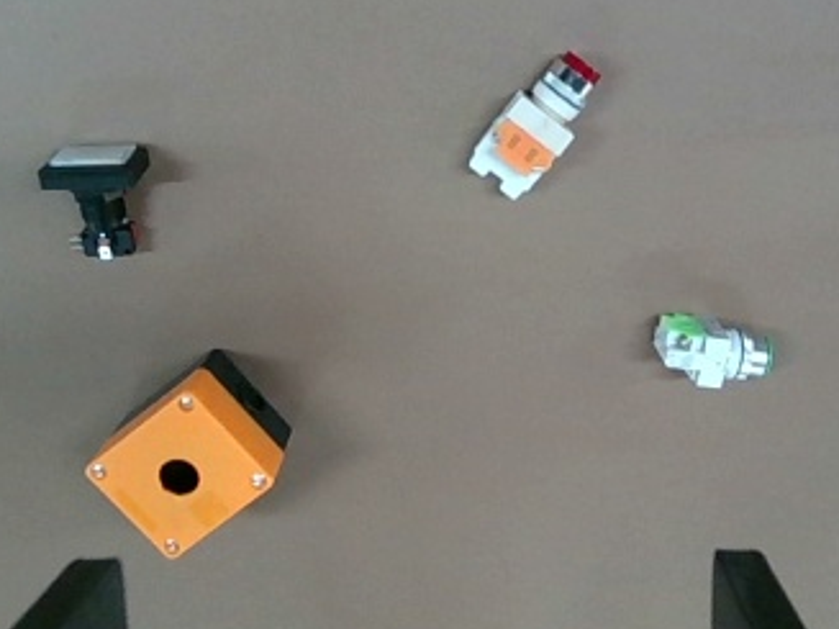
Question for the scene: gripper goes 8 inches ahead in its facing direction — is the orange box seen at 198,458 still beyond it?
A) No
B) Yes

B

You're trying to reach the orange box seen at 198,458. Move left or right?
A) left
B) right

A

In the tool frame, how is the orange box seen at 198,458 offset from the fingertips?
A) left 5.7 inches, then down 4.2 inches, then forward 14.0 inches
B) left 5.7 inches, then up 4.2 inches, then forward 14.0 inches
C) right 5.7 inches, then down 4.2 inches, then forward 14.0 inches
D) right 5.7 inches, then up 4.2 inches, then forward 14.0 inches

A

